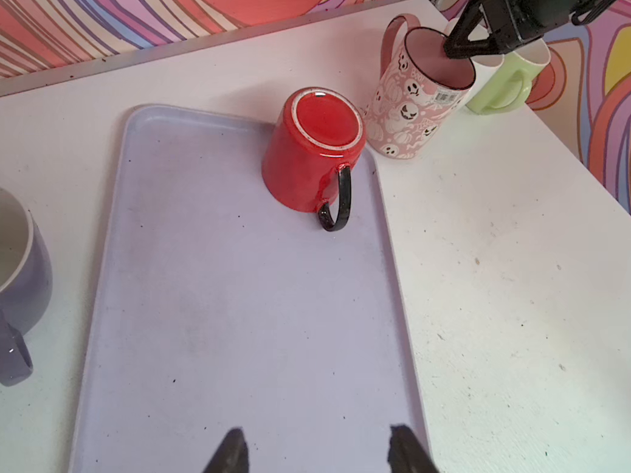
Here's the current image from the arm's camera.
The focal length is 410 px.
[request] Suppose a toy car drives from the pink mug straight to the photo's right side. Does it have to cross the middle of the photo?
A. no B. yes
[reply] A. no
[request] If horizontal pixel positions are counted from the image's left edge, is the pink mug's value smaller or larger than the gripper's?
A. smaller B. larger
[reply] B. larger
